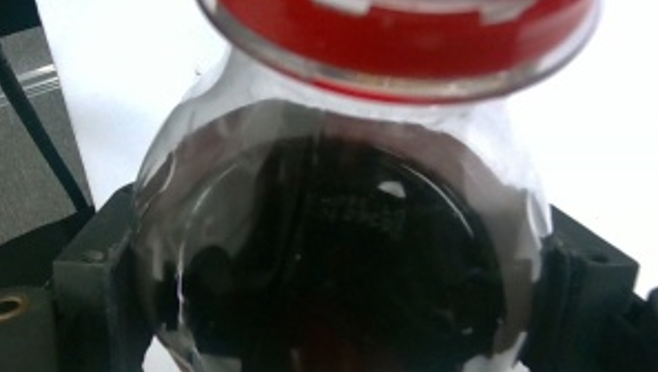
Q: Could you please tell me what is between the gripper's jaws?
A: A clear, rounded container with dark contents is between the jaws.
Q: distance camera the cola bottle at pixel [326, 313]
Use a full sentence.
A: The cola bottle at pixel [326, 313] appears at a camera distance of 6.9 cm.
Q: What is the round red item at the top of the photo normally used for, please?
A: It is normally used to close a container and keep its contents inside.
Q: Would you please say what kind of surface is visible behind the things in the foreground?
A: A plain white tabletop
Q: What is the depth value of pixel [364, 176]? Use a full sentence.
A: Pixel [364, 176] is at a depth of 6.9 cm.
